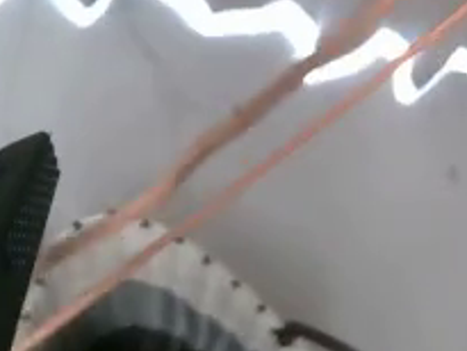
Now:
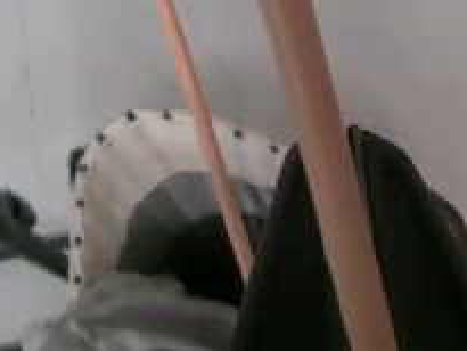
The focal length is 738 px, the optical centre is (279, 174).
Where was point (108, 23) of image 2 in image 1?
[91, 117]
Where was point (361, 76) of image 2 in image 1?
[309, 237]
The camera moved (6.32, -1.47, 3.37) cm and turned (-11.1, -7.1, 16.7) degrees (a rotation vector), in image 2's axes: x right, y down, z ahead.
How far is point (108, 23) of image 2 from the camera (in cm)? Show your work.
Same point in image 1: (91, 117)
Lens distortion: small
Corrected for the turn = (91, 117) rotated by (11.1, 7.1, -16.7) degrees = (152, 19)
Parallax in x = 152 - 108 = 44 px
Pixels from centre = 152 - 279 = -127 px
Depth = (focal length · move right - pixels from centre · move ahead) / parallax = (738 · 6.32 - (-127) · 3.37) / 44 = (4664.16 - (-427.99)) / 44 = 5092.15 / 44 = 115.7 cm
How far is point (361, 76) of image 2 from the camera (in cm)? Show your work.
Same point in image 1: (309, 237)
Lens distortion: small
Corrected for the turn = (309, 237) rotated by (11.1, 7.1, -16.7) degrees = (397, 70)
Parallax in x = 397 - 361 = 36 px
Pixels from centre = 397 - 279 = 118 px
Depth = (focal length · move right - pixels from centre · move ahead) / parallax = (738 · 6.32 - 118 · 3.37) / 36 = (4664.16 - 397.66) / 36 = 4266.5 / 36 = 118.5 cm
